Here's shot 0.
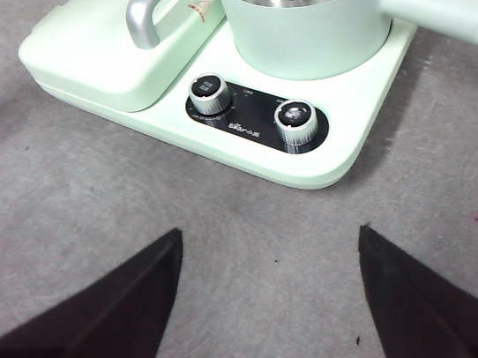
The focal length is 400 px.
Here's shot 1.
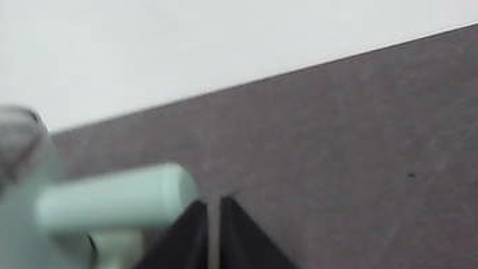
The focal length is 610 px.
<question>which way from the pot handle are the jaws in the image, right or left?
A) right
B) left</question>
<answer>A</answer>
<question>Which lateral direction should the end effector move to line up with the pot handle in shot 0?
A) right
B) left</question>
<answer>A</answer>
